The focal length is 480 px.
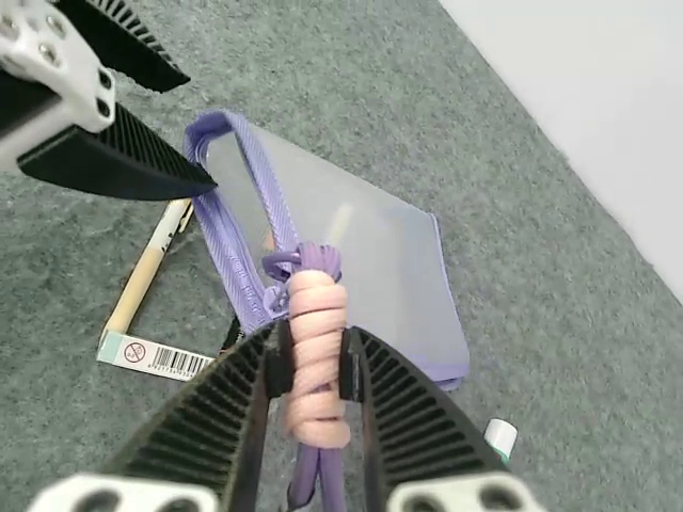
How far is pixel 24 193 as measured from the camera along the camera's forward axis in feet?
0.880

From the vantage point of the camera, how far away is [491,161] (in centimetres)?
44.8

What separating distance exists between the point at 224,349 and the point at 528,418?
0.779 ft

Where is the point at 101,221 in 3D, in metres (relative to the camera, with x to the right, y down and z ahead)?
(-0.146, -0.020, 0.281)

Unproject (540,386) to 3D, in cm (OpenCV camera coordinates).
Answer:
(15.0, 10.4, 38.5)

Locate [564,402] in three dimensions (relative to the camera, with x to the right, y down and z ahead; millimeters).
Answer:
(171, 118, 390)

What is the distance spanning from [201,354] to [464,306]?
0.203 meters

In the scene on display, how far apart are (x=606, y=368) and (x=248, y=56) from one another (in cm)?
39.7

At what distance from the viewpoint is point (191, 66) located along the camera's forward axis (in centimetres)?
34.2

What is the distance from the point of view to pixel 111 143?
0.138m

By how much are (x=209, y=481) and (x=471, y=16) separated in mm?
511

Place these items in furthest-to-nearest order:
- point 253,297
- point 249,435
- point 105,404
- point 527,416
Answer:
point 527,416, point 105,404, point 253,297, point 249,435

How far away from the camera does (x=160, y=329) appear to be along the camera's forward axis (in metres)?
0.276

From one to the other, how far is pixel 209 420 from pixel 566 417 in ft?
1.216

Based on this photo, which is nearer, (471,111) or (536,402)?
(536,402)

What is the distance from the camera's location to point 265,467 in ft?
0.908

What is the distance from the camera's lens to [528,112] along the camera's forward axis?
19.71 inches

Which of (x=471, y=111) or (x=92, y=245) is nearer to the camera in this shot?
(x=92, y=245)

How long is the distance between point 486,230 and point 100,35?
32.8 centimetres

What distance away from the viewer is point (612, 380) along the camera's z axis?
1.383 feet

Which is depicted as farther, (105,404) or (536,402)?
(536,402)

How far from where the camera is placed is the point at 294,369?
12.2 centimetres

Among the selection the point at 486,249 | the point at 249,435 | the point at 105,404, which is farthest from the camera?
the point at 486,249
